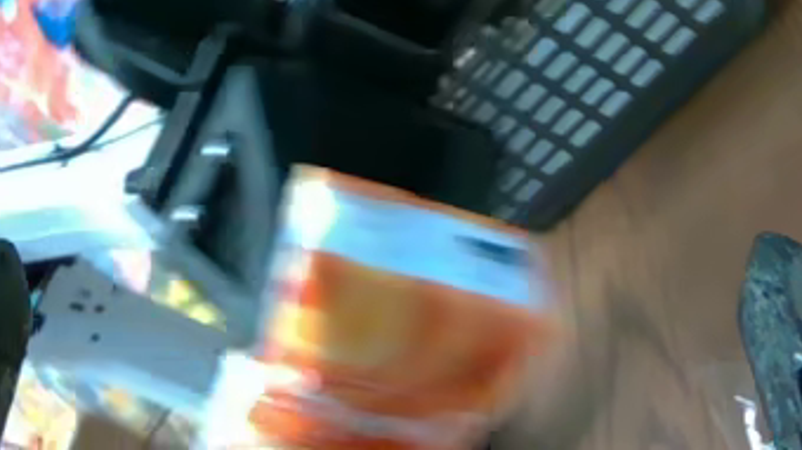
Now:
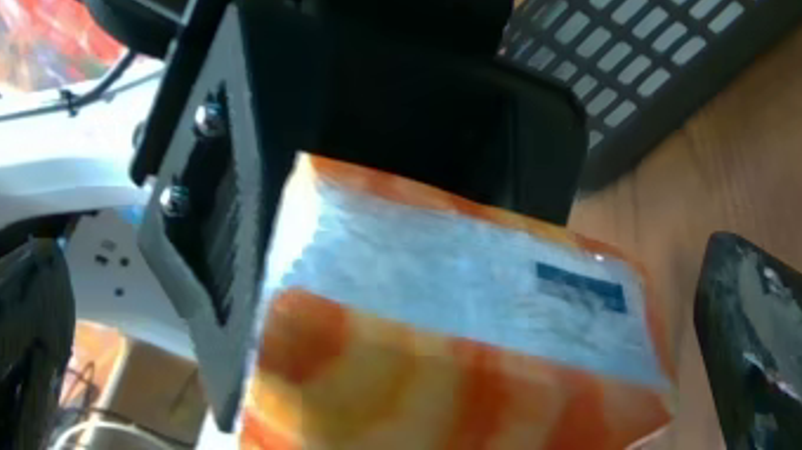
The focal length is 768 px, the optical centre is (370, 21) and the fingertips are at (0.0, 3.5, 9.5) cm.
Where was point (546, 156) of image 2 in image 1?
[472, 181]
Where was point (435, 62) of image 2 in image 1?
[385, 110]
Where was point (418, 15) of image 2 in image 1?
[372, 74]
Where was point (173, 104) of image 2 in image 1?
[186, 142]
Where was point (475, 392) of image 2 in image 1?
[428, 312]
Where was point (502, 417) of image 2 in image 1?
[444, 329]
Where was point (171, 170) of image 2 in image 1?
[185, 194]
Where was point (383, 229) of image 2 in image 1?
[368, 213]
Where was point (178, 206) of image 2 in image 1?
[196, 219]
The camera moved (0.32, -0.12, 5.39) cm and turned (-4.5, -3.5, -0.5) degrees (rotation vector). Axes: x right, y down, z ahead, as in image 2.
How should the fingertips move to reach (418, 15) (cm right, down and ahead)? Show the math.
Match in image 1: (372, 74)
Lens distortion: small
Without the rotation = (372, 74) rotated by (4.5, 3.5, 0.5) degrees = (419, 14)
Parallax in x = 419 − 418 = 1 px, too small to triangulate
Depth by eye ≈ 17.6 cm
Right of the camera = (x − centre x) × depth / focal length = (418 − 370) × 17.6 / 768 = 1.1 cm
Down from the camera = (y − centre y) × depth / focal length = (15 − 21) × 17.6 / 768 = -0.1 cm
From the fingertips = (right, down, depth) − fingertips = (1.1, -0.1, 17.6) − (0.0, 3.5, 9.5) = (1.1, -3.6, 8.1) cm
Between the fingers? no
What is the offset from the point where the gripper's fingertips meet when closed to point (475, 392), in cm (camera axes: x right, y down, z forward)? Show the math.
Match in image 1: (428, 312)
Lens distortion: small
Without the rotation = (428, 312) rotated by (4.5, 3.5, 0.5) degrees = (471, 247)
Parallax in y = 247 − 392 = -145 px
Pixels from centre = 247 − 21 = 226 px
Depth = (focal length × move down − pixels from centre × move ahead) / parallax = (768 × (-0.12) − 226 × 5.39) / (-145) = (-92.16 − 1218.14) / (-145) = -1310.3 / (-145) = 9.0 cm
Right of the camera = (x − centre x) × depth / focal length = (475 − 370) × 9.0 / 768 = 1.2 cm
Down from the camera = (y − centre y) × depth / focal length = (392 − 21) × 9.0 / 768 = 4.3 cm
From the fingertips = (right, down, depth) − fingertips = (1.2, 4.3, 9.0) − (0.0, 3.5, 9.5) = (1.2, 0.8, -0.5) cm
Between the fingers? yes
